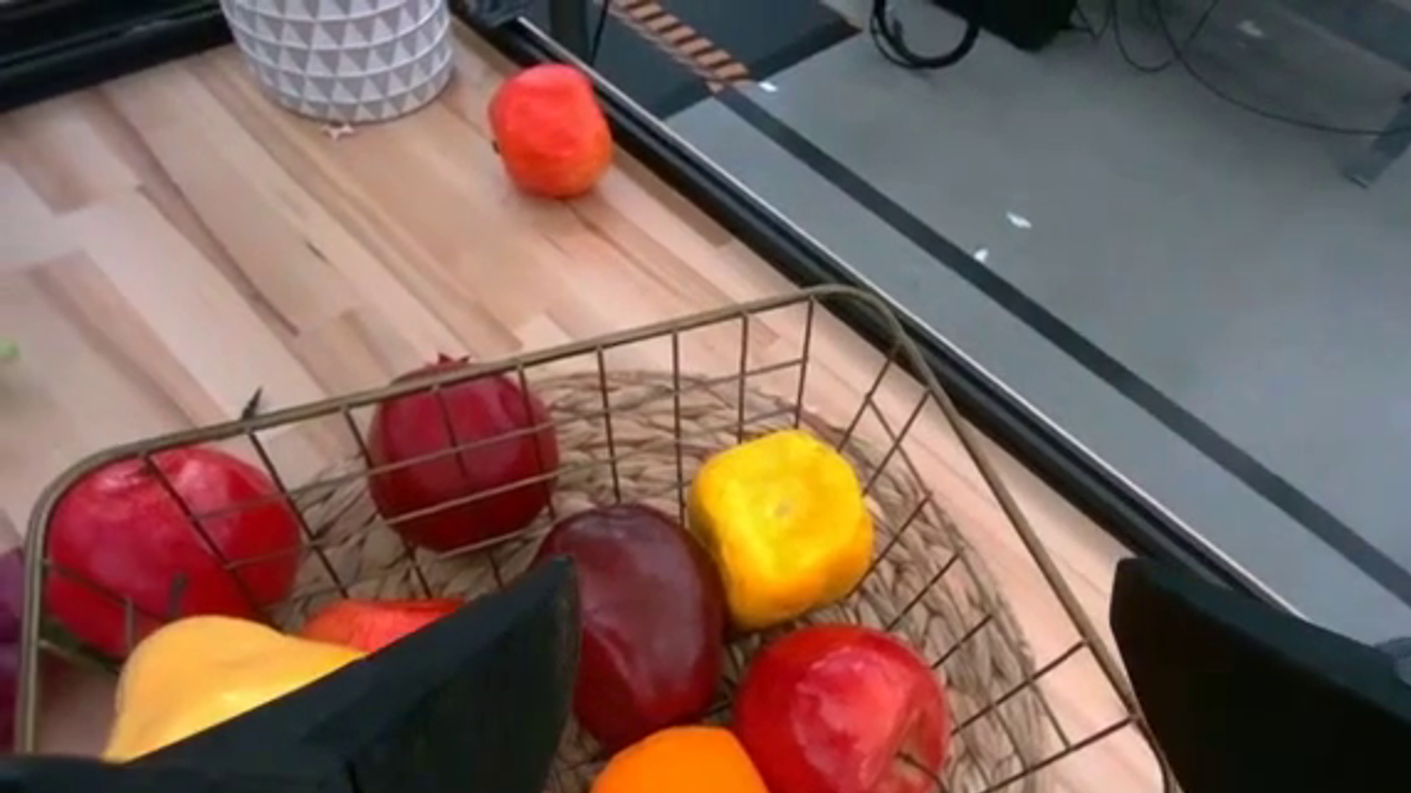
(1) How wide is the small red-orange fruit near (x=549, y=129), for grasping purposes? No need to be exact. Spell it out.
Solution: sixty-eight millimetres
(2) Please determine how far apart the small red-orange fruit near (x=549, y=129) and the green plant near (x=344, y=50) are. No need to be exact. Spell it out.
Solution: one hundred thirty-nine millimetres
